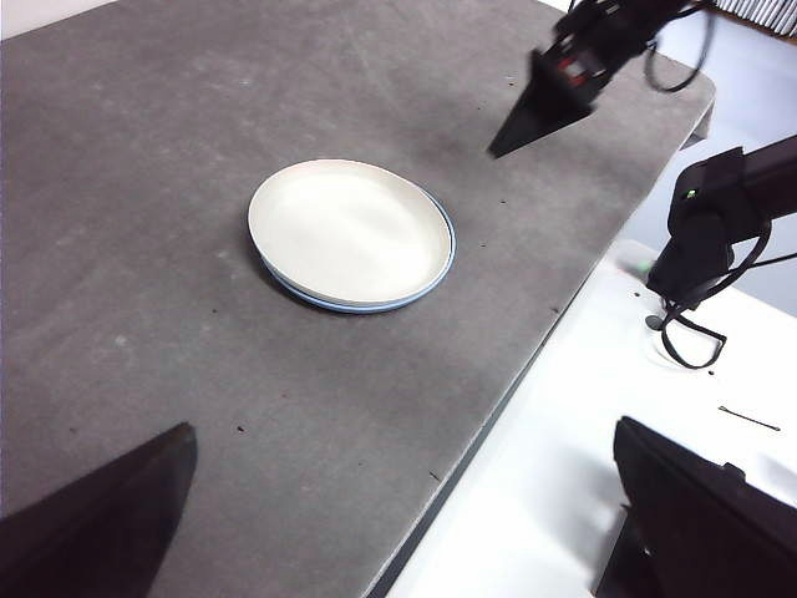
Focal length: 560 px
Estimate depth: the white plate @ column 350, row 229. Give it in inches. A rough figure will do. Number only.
23
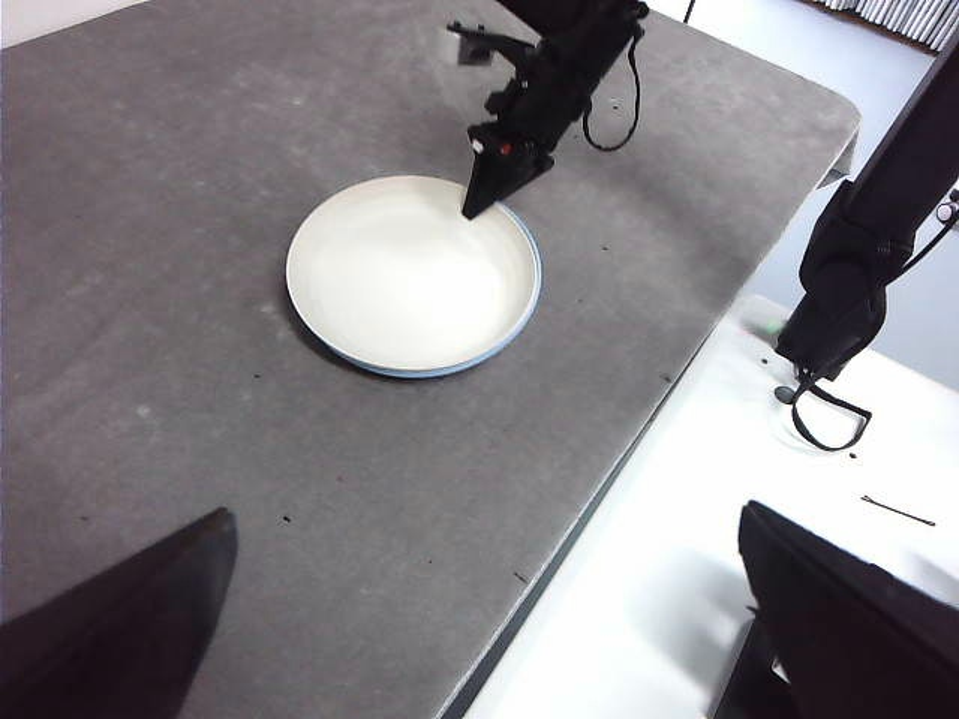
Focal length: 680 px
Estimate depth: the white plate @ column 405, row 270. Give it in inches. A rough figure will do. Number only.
24
